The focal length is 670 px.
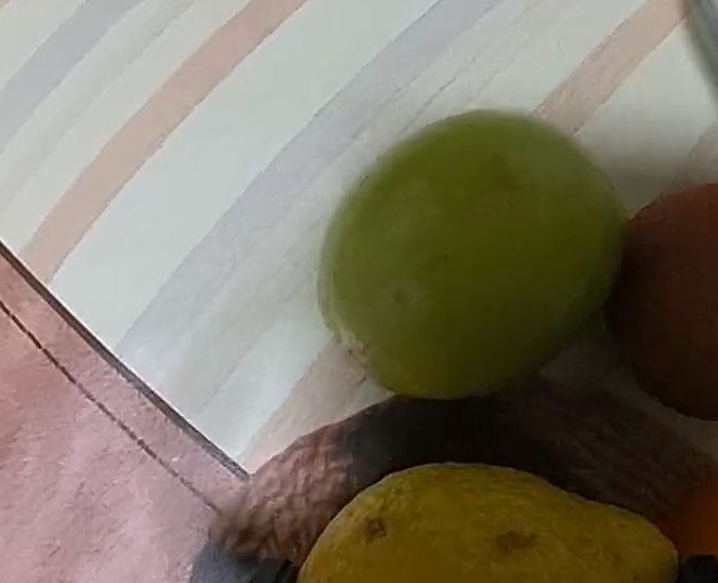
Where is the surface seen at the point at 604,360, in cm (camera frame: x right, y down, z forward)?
(6.1, 1.6, 15.6)

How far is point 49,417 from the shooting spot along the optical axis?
0.516ft

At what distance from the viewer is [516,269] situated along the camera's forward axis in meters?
0.109

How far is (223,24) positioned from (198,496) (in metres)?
0.125

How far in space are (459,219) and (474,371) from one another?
0.090 ft

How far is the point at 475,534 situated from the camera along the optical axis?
9.3cm

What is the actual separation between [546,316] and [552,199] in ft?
0.067

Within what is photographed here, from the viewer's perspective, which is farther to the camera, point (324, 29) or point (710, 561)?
point (324, 29)

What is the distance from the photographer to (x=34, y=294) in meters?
0.163

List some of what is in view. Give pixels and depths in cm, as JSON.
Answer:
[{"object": "large green fruit", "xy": [471, 250], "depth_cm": 10.8}, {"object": "striped table", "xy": [135, 12], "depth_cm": 17.6}]

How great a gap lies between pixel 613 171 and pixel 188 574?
150 mm

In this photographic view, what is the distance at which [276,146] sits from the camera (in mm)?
167

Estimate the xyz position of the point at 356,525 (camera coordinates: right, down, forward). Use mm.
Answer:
(-1, 37, 101)

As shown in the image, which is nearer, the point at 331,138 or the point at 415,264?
the point at 415,264

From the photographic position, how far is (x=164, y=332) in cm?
16.0

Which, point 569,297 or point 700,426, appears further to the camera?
point 700,426

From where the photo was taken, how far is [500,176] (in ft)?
0.361

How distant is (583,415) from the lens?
15.4 centimetres
